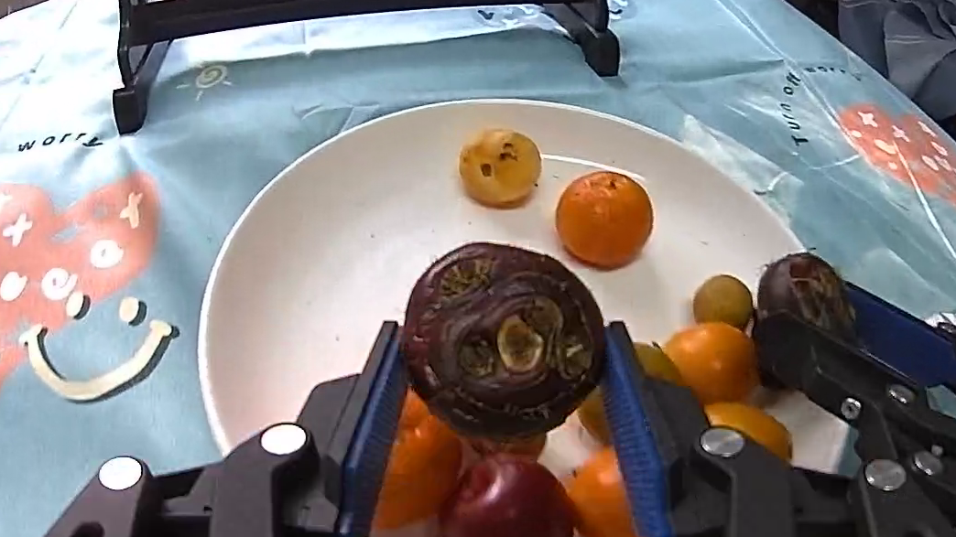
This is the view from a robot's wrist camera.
How wide should I open the fingers to get around the spotted yellow fruit at x=499, y=169 (centimetres)?
4.0

Compare the dark brown round fruit at x=504, y=343 with the tangerine: which one is closer to the camera?
dark brown round fruit

More than 9 centimetres wide: is that true of the tangerine? (Y/N)
N

Which of the two, the white plate or the spotted yellow fruit at x=499, y=169, is further from the camera?
spotted yellow fruit

Find the depth of the dark red plum. [centimetres]
13.4

